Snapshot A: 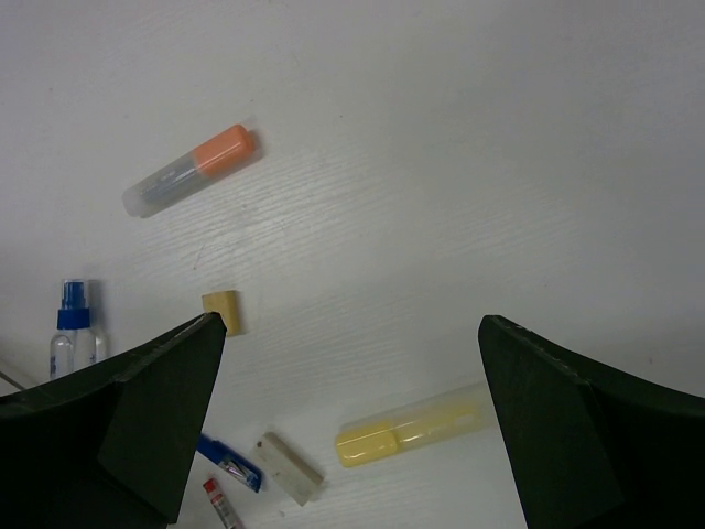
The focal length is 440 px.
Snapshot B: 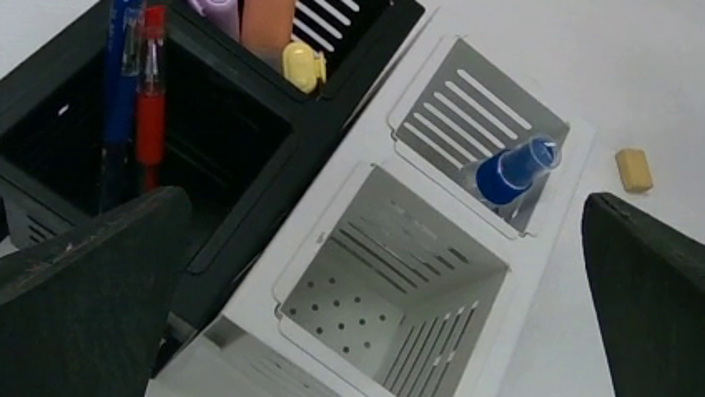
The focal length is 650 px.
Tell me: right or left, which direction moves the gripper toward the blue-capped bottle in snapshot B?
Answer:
Right.
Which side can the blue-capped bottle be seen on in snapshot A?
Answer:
Left.
